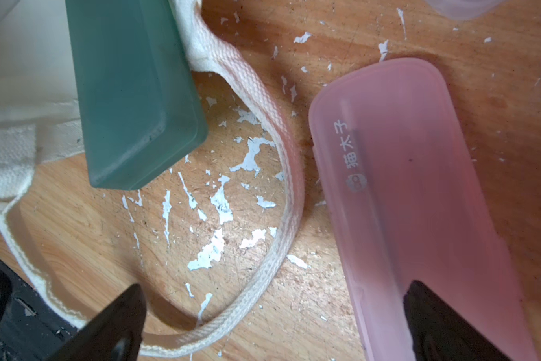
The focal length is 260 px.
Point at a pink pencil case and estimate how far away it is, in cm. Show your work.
Position in the image: (418, 201)
Opposite edges: (340, 256), (488, 215)
Span in pixels = sqrt((488 - 340)^2 + (256 - 215)^2) = 154 px
True span ≈ 8.1 cm
Depth = focal length * true span / span in pixels = 260 * 8.1 / 154 = 13.7 cm
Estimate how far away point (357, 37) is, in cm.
16.8
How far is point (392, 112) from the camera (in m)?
0.144
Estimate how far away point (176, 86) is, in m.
0.140
